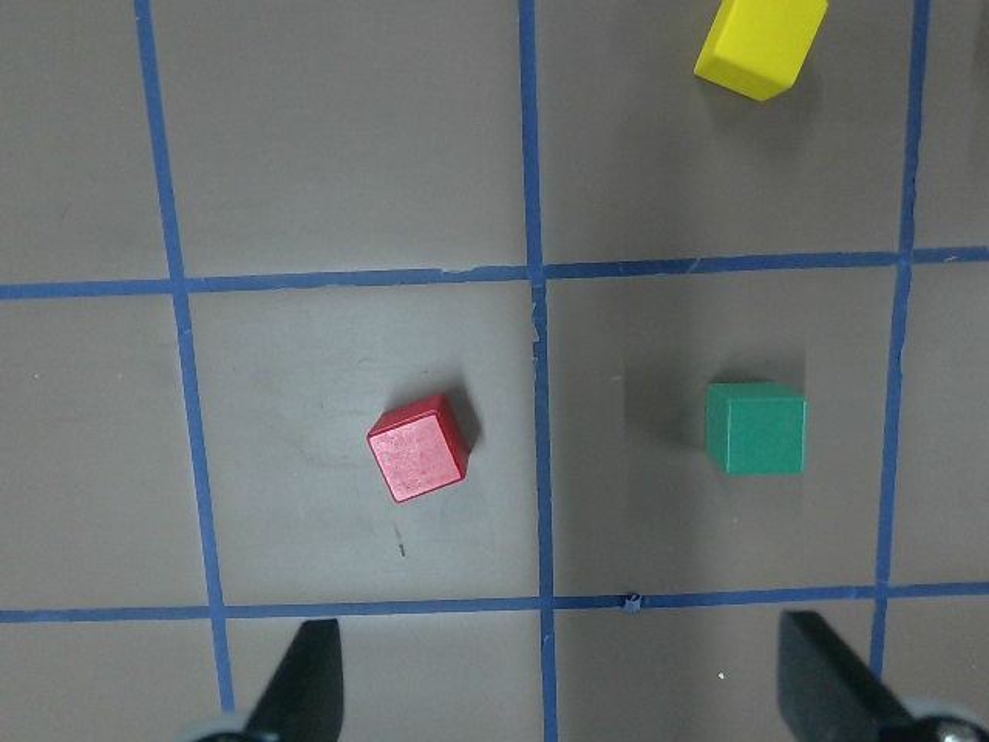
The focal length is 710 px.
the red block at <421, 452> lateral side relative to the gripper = left
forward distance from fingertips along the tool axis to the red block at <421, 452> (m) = 0.288
